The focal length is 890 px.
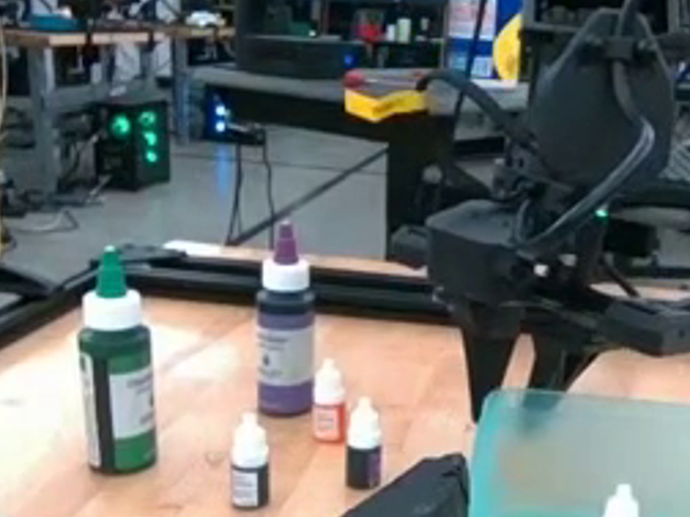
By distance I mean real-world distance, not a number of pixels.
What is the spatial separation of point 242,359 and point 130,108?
393.8cm

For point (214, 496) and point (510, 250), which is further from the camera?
point (214, 496)

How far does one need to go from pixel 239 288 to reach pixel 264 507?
347 millimetres

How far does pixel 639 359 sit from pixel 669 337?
0.324 meters

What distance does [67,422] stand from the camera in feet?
1.940

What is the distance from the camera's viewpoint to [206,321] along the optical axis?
2.545ft

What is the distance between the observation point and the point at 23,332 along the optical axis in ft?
2.404

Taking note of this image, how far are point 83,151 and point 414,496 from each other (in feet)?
15.143

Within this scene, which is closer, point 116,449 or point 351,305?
point 116,449

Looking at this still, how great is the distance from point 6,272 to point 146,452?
31.5 centimetres

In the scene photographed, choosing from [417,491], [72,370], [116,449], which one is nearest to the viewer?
[417,491]

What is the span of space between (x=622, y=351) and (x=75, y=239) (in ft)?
10.747

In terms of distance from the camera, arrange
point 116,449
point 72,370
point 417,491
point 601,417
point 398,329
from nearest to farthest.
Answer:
point 417,491
point 601,417
point 116,449
point 72,370
point 398,329

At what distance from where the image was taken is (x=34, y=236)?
3808 millimetres

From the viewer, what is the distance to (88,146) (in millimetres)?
4538

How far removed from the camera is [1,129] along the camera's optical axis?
4335mm

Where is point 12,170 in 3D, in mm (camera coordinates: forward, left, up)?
(4400, 1430, 377)

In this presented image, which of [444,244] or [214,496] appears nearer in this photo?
[444,244]

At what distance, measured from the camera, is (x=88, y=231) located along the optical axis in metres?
3.862

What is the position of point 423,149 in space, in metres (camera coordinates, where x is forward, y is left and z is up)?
(1.227, -0.110, 0.148)

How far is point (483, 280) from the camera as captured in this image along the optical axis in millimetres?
416

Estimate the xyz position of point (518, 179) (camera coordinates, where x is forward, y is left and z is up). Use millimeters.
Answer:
(426, -84, 39)

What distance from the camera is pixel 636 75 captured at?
38.2 cm
